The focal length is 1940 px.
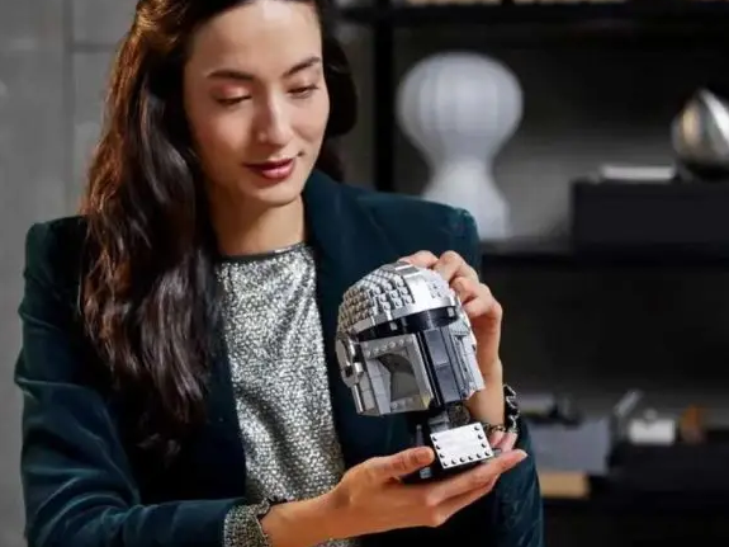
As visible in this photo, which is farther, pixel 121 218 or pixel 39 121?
pixel 39 121

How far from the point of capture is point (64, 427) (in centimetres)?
187

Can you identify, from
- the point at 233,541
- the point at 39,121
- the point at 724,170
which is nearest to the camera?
the point at 233,541

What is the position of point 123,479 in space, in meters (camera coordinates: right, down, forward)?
(-0.23, 0.20, 1.89)

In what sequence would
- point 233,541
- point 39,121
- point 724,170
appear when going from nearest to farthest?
point 233,541, point 724,170, point 39,121

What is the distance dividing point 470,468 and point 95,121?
2.22m

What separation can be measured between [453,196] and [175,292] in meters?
1.36

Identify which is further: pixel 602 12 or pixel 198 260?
pixel 602 12

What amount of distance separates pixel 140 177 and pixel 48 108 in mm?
1776

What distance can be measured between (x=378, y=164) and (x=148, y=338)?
4.96ft

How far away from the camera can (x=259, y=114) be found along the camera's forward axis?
1.86 meters

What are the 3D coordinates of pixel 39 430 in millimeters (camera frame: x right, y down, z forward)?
(-314, 152, 1885)

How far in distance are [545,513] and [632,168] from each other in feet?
1.93

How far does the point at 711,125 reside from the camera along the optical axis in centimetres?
311

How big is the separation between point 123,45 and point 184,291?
0.88 feet

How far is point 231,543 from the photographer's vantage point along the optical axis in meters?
1.72

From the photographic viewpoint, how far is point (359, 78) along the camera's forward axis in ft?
11.6

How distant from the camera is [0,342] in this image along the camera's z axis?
12.3 feet

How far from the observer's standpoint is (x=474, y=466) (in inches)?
62.9

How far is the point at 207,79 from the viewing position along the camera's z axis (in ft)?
6.19

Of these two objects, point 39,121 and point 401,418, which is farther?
point 39,121

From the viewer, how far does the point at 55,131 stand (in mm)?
3694

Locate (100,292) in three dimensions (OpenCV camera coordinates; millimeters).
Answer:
(-263, 19, 1942)
